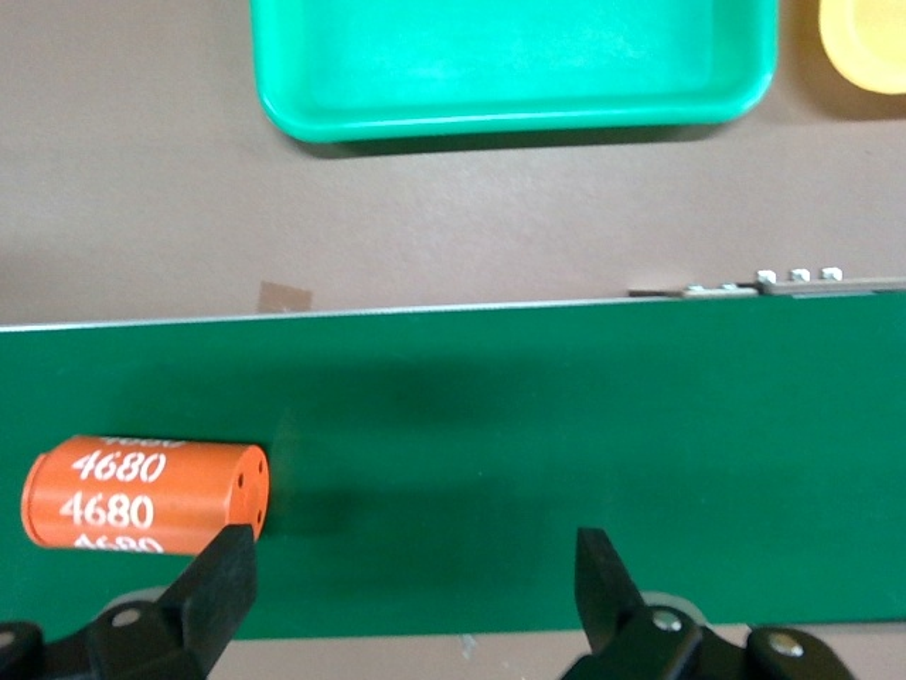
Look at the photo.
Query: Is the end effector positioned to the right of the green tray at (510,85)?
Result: No.
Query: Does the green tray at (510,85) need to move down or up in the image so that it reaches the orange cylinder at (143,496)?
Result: Down.
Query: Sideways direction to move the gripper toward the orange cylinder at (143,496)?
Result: Left.
